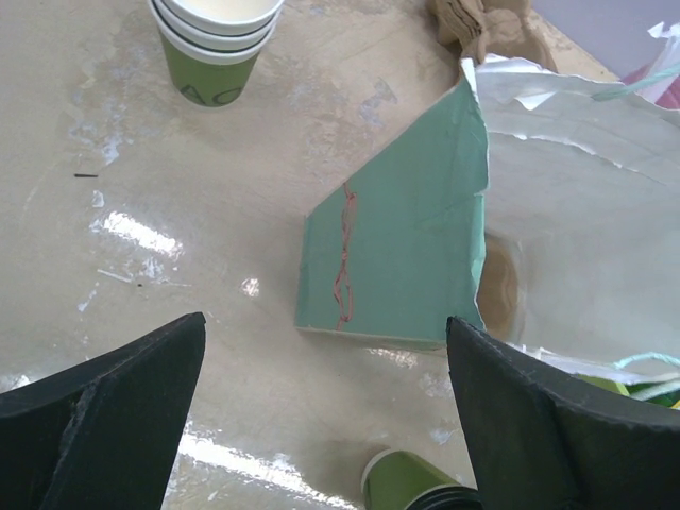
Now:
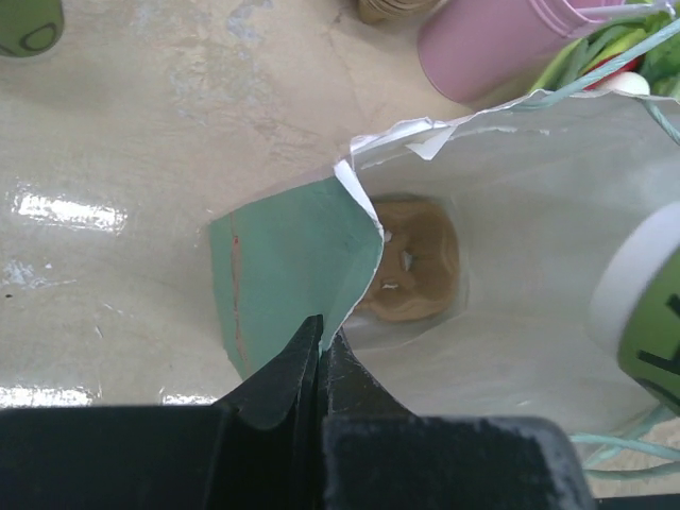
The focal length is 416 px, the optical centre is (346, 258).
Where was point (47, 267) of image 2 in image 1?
[174, 269]
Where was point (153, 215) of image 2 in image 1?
[265, 246]
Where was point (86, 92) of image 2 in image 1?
[241, 140]
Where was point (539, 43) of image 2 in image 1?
hidden
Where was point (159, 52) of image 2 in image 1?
[303, 120]
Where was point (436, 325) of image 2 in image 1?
hidden
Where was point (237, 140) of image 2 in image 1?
hidden
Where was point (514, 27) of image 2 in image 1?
hidden
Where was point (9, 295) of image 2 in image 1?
[140, 285]
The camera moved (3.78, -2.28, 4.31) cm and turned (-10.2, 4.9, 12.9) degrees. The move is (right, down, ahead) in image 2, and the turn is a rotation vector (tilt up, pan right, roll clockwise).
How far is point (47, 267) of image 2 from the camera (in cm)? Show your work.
In image 1: (174, 269)
Lens distortion: small
Without the rotation = (174, 269) rotated by (10.2, -4.9, -12.9) degrees = (129, 238)
Disparity in x = 129 - 47 = 82 px
Pixels from centre = 129 - 346 = -217 px
Depth = (focal length * move right - pixels from centre * move ahead) / disparity = (416 * 3.78 - (-217) * 4.31) / 82 = (1572.48 - (-935.27)) / 82 = 2507.75 / 82 = 30.6 cm
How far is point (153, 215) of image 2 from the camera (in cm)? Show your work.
In image 1: (265, 246)
Lens distortion: small
Without the rotation = (265, 246) rotated by (10.2, -4.9, -12.9) degrees = (217, 194)
Disparity in x = 217 - 153 = 64 px
Pixels from centre = 217 - 346 = -129 px
Depth = (focal length * move right - pixels from centre * move ahead) / disparity = (416 * 3.78 - (-129) * 4.31) / 64 = (1572.48 - (-555.99)) / 64 = 2128.47 / 64 = 33.3 cm
